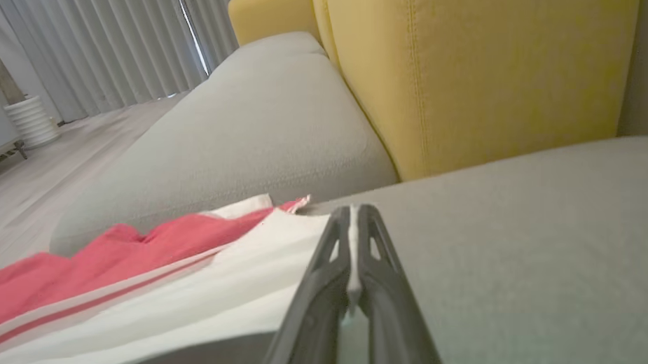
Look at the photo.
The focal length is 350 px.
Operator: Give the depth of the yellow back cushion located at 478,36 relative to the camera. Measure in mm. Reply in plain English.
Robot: 374 mm.
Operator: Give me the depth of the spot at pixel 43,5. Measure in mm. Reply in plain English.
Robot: Roughly 3150 mm from the viewpoint.
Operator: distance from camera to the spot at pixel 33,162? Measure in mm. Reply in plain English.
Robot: Roughly 2541 mm.
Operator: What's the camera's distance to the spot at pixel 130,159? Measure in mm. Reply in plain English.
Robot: It's about 694 mm away.
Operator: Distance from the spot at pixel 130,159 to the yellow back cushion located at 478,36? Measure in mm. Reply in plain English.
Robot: It comes to 642 mm.
